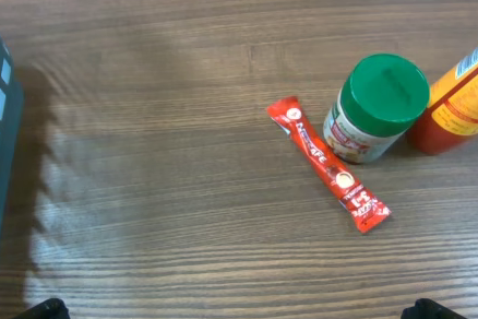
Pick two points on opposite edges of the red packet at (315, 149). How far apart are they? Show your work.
True span ≈ 15.3 cm
Endpoints: (277, 103), (377, 223)
Apparent span = √((377 - 277)² + (223 - 103)²) = 156 px
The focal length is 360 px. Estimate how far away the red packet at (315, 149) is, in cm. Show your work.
Depth = focal length · true span / apparent span = 360 · 15.3 / 156 = 35.3 cm
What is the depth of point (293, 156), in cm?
35.2
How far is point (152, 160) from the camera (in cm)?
34.7
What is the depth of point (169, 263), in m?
0.316
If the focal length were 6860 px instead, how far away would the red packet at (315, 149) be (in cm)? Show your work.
Depth = focal length · true span / apparent span = 6860 · 15.3 / 156 = 672.8 cm
